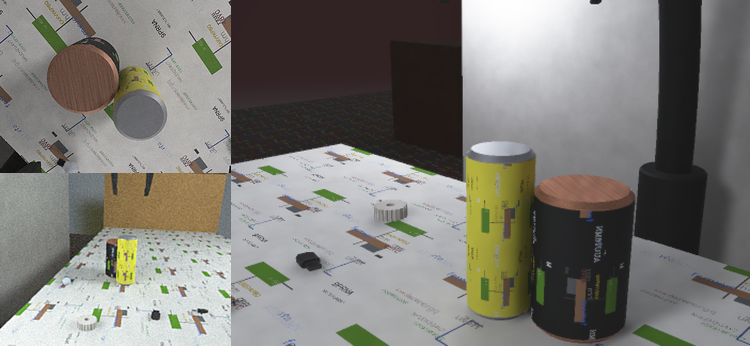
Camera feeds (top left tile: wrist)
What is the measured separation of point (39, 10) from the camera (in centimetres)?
34.7

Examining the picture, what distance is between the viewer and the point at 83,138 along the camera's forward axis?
39.5 centimetres

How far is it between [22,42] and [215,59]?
27.6 centimetres

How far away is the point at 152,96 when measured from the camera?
236mm

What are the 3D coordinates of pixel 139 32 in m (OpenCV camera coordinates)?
(0.034, -0.075, 0.351)

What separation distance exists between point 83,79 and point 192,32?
182 mm

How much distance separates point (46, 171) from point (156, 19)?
11.44 inches

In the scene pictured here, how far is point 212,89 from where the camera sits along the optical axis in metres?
0.370

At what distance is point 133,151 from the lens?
1.311 feet

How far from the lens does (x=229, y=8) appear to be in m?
0.340

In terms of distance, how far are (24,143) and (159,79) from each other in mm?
230

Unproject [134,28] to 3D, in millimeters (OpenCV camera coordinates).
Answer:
(26, -81, 350)

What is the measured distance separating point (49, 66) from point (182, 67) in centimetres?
19.4

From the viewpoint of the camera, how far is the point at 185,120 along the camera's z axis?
384 millimetres

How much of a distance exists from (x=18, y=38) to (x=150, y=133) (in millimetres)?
233

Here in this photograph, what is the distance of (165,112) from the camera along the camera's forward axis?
242 millimetres

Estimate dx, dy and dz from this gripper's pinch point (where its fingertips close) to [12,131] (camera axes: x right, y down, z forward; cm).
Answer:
(-16.9, 2.5, 25.9)

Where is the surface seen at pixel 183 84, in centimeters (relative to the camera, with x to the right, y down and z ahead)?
(10.0, -0.3, 36.9)
